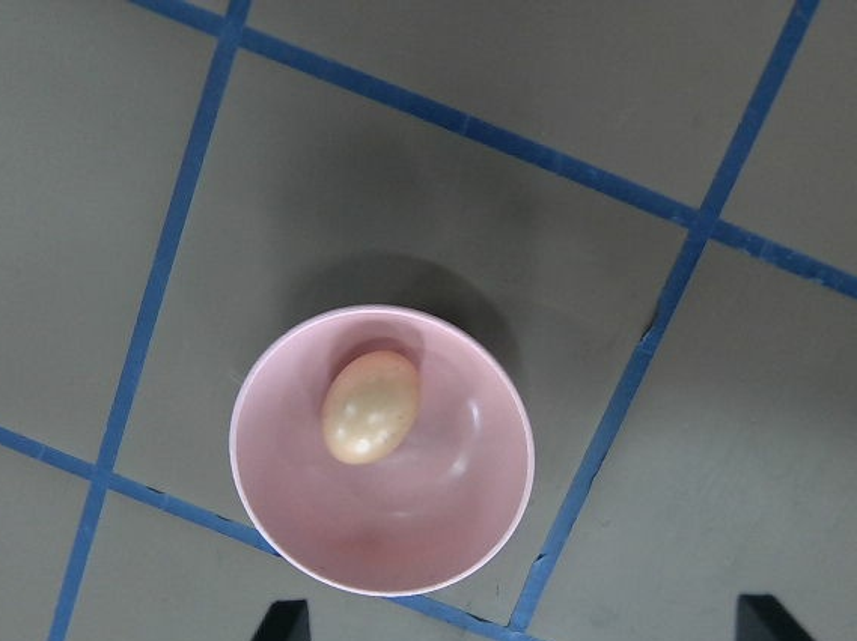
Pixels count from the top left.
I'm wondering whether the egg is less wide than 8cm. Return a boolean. True
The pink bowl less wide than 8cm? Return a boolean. False
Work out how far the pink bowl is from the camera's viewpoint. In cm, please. ~34.8cm
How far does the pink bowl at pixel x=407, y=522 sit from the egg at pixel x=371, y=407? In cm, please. ~6.7cm
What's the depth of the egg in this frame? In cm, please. ~32.2cm
